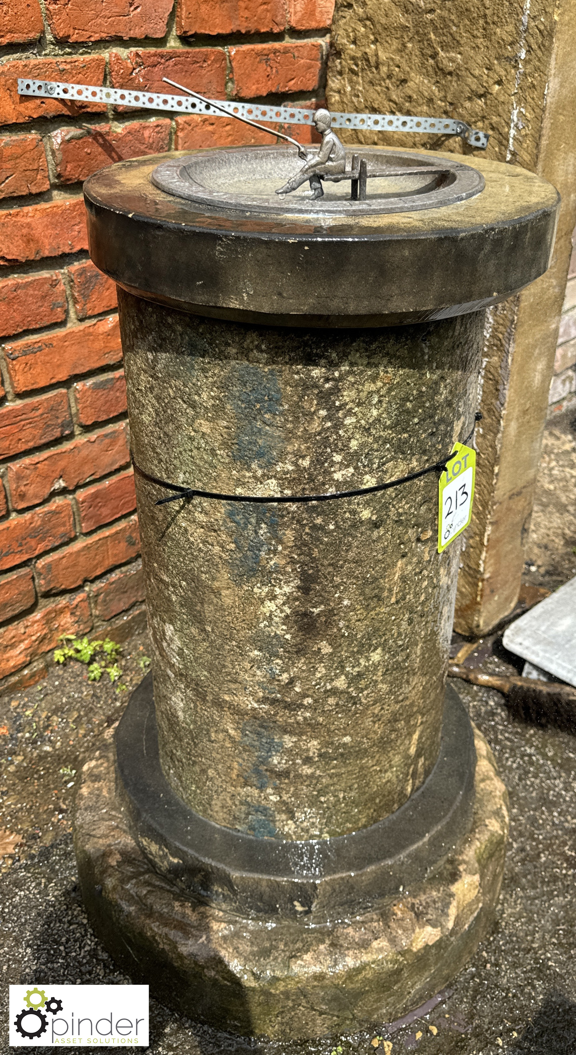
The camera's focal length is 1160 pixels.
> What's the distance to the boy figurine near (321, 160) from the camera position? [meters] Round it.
1.10 meters
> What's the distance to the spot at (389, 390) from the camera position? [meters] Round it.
1.04 meters
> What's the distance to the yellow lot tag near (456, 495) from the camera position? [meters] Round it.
1.17 meters
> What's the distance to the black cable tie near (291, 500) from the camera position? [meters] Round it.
1.06 meters
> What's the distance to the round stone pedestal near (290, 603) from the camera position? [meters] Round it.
1.11 meters
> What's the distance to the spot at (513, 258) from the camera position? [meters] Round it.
1.00 meters
